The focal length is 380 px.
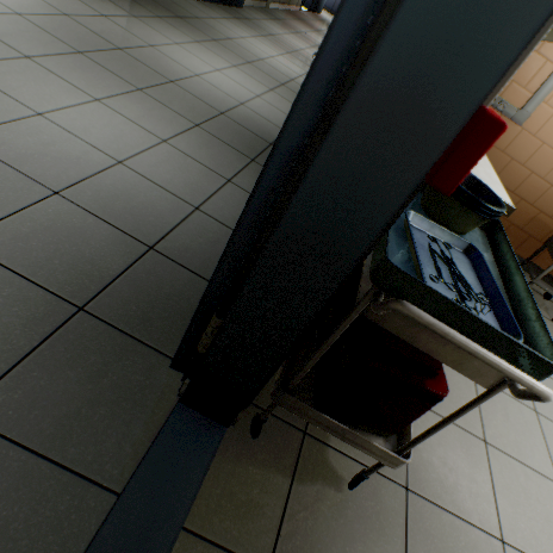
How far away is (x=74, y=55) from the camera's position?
298 centimetres

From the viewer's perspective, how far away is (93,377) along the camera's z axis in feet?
4.32

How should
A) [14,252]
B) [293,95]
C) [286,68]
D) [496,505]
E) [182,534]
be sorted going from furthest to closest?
[286,68]
[293,95]
[496,505]
[14,252]
[182,534]

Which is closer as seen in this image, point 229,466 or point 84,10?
point 229,466

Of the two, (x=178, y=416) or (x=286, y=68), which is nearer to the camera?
(x=178, y=416)

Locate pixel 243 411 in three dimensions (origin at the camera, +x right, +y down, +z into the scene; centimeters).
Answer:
(-12, 49, 135)

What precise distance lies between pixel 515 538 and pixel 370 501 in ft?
2.54

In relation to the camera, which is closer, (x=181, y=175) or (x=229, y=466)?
(x=229, y=466)

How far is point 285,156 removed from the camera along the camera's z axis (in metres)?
0.89

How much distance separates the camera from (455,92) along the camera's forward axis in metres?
0.64

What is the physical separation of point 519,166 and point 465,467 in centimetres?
326

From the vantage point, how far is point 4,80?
2.35 m

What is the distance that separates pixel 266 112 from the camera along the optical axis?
405cm

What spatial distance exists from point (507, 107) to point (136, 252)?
3592mm

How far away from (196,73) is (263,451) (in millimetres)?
3718

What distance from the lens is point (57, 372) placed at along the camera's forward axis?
4.19 feet

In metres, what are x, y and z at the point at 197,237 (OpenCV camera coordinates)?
(-0.42, -0.20, 2.10)

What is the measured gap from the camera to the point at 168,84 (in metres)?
3.41

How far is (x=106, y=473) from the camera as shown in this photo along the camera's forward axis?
1123 millimetres

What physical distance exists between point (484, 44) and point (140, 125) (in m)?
2.51

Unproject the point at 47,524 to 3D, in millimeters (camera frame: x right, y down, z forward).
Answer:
(-597, 652, 985)

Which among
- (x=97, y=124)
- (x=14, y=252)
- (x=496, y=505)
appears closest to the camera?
(x=14, y=252)

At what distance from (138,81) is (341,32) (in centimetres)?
292
